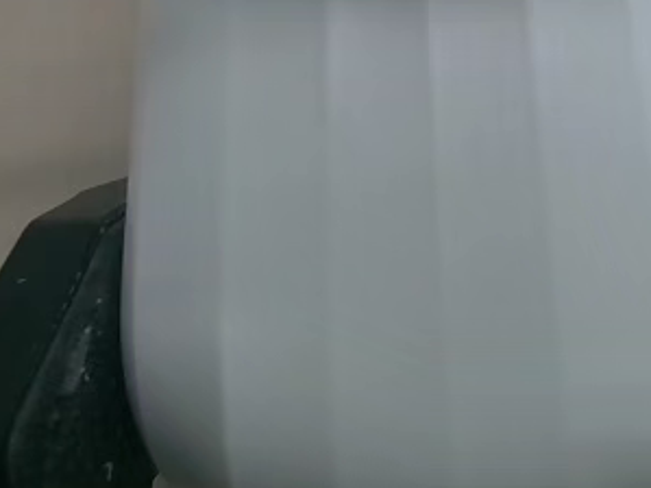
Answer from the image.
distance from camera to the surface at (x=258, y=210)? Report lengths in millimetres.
The surface at (x=258, y=210) lies at roughly 65 millimetres from the camera.

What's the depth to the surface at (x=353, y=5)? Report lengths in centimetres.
From the lens, the surface at (x=353, y=5) is about 6.7 centimetres away.

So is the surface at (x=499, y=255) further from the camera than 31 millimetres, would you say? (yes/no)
Yes

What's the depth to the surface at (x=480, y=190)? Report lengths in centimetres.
The depth of the surface at (x=480, y=190) is 6.2 centimetres.

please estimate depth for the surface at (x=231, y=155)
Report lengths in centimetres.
The surface at (x=231, y=155) sits 6.6 centimetres from the camera.

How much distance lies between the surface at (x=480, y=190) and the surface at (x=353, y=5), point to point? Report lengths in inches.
Taking depth into account, the surface at (x=480, y=190) and the surface at (x=353, y=5) are 0.7 inches apart.

